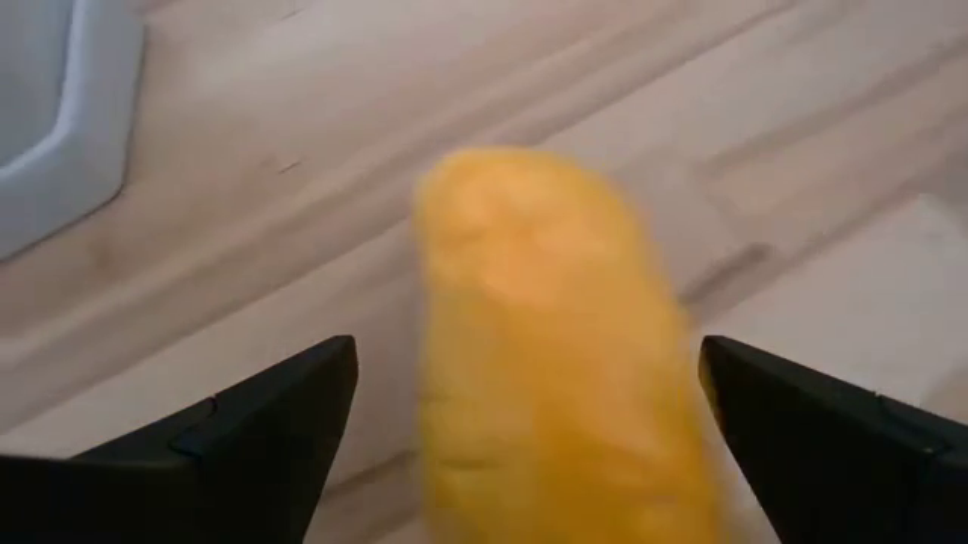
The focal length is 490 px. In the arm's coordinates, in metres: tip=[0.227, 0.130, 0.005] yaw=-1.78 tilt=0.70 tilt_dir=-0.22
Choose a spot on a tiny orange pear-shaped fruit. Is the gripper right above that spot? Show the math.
Tiny orange pear-shaped fruit: pixel (566, 455)
Where the gripper would land: (533, 362)
Gap right in the picture ≈ 0.002 m
Gap up in the picture ≈ -0.020 m
Picture right, in the arm's axes = (cos(yaw), sin(yaw)) = (cos(-1.78), sin(-1.78)) = (-0.208, -0.978)
Picture up, in the arm's axes = (-sin(yaw), cos(yaw)) = (0.978, -0.208)
Move = gap right × picture right + gap up × picture up = 0.002 × (-0.208, -0.978) + (-0.020) × (0.978, -0.208) = (-0.020, 0.002) m
Goal = tip + move = (0.227, 0.130) + (-0.020, 0.002) = (0.207, 0.132) m
Distance to move = √((-0.020)² + 0.002²) = 0.02010 m
Lined up (within 0.02 m)? 0.02010 ≥ 0.02, so no
